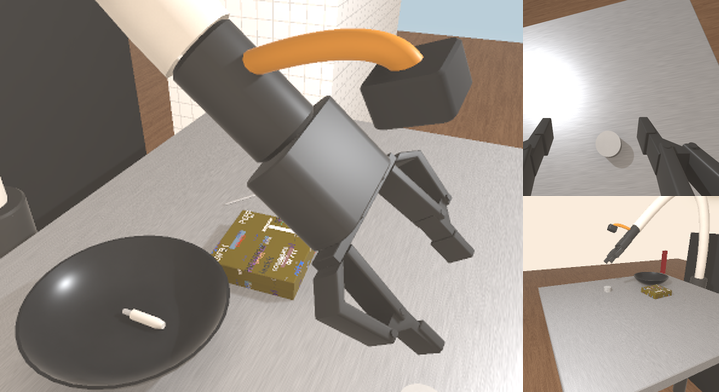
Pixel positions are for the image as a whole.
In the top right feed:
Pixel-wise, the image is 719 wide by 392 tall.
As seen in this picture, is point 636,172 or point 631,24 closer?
point 636,172

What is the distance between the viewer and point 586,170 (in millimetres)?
250

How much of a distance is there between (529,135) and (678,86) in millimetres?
258

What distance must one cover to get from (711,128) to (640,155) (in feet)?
0.34

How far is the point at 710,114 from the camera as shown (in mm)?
268

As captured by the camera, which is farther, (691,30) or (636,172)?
(691,30)

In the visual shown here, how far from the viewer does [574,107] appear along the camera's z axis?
28.9cm

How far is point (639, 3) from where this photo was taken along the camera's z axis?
0.36m

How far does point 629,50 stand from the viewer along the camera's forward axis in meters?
0.32

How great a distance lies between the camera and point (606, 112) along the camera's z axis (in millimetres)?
281

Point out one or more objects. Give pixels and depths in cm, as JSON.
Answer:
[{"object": "cap", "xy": [608, 144], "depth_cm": 24.2}]

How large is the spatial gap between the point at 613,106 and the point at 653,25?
176 mm

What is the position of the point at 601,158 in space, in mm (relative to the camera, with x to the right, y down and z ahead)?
(-30, 90, 255)

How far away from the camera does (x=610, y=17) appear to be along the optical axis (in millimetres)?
356

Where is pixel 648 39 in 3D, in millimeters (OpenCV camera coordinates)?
(49, -107, 326)

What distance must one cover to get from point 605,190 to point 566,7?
5.832 ft

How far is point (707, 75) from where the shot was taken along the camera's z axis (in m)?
0.29
